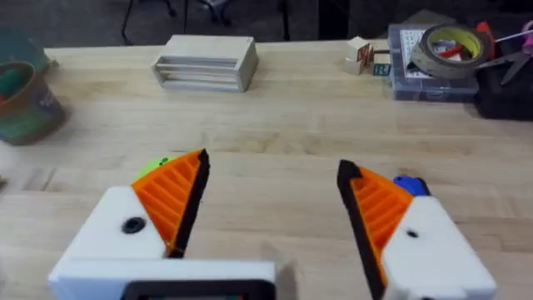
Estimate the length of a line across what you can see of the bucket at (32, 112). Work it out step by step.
Actual size ≈ 13.9 cm
Opposite edges: (32, 66), (32, 142)
Size in pixels = 142 - 66 = 76 px
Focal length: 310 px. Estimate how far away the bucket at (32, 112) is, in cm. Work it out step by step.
Distance from the camera = focal length × actual size / size in pixels = 310 × 13.9 / 76 = 56.7 cm
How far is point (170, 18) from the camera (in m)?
2.640
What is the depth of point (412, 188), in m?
0.393
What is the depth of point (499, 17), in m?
0.552
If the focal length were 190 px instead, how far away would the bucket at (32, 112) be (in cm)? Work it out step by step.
Distance from the camera = focal length × actual size / size in pixels = 190 × 13.9 / 76 = 34.8 cm
